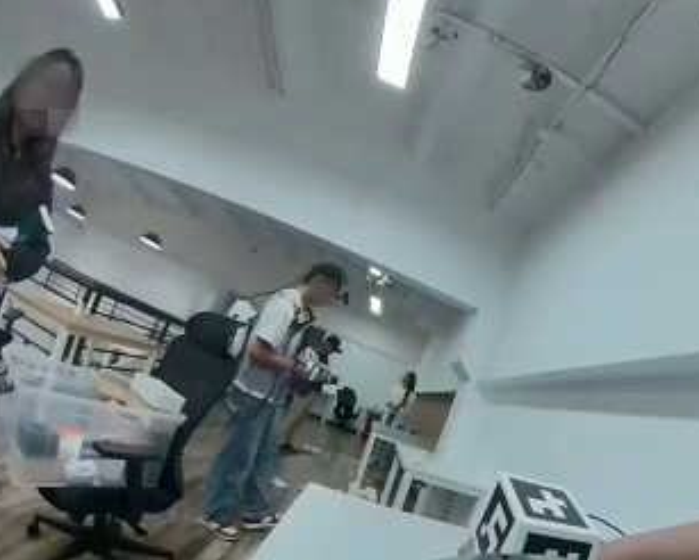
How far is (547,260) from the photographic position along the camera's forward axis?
88.71 inches

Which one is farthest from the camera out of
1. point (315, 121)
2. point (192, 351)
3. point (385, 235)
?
point (315, 121)

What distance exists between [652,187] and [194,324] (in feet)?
7.276

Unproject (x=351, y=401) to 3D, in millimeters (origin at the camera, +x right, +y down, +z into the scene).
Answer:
(-41, 1973, 5610)

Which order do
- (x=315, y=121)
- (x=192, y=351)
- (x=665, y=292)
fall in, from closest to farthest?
1. (x=665, y=292)
2. (x=192, y=351)
3. (x=315, y=121)

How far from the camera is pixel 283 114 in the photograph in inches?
147.35

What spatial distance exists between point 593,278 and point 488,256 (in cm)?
170.9

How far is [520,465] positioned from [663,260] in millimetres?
1340

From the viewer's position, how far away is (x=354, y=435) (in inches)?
215.79

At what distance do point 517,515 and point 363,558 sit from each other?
601mm

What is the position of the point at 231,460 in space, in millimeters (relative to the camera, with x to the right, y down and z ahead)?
(-792, 1035, 2020)

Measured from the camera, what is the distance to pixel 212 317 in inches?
64.54

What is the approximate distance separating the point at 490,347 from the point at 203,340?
7.129 ft

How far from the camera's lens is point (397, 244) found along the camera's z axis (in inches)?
127.40

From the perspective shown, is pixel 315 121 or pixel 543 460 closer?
pixel 543 460

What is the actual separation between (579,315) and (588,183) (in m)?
1.296

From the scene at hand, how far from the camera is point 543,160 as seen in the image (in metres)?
2.416

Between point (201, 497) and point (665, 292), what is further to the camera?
point (201, 497)

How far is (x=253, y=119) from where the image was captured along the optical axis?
3.742m

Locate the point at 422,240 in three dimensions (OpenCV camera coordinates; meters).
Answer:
(0.647, -0.381, 3.236)

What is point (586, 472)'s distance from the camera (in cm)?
98.5

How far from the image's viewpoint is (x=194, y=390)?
139.6 centimetres
